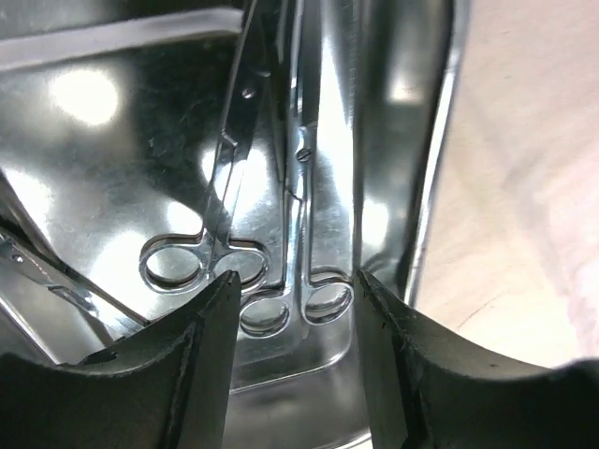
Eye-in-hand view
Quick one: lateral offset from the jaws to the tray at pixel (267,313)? left by 1.3 cm
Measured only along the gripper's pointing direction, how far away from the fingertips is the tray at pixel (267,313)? about 0.9 cm
